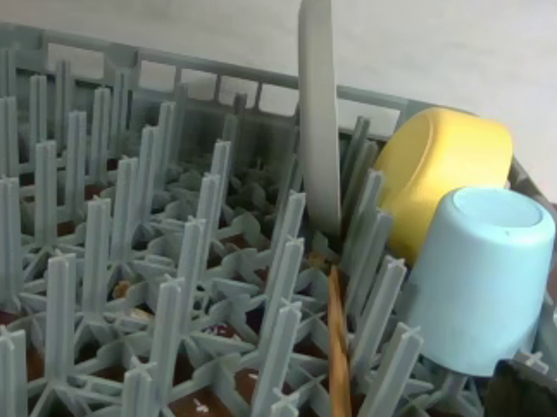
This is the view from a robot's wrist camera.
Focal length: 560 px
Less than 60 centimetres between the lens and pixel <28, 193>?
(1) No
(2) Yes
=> (2) Yes
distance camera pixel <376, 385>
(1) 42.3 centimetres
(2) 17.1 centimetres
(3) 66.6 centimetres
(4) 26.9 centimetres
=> (4) 26.9 centimetres
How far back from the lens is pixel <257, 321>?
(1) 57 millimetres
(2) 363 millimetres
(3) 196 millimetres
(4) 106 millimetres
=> (2) 363 millimetres
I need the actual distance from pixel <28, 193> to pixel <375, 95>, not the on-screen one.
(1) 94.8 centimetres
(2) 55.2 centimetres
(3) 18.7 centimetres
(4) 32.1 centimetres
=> (4) 32.1 centimetres
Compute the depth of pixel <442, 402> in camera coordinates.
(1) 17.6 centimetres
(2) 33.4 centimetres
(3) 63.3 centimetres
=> (2) 33.4 centimetres
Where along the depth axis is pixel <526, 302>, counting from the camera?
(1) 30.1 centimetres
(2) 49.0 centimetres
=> (1) 30.1 centimetres
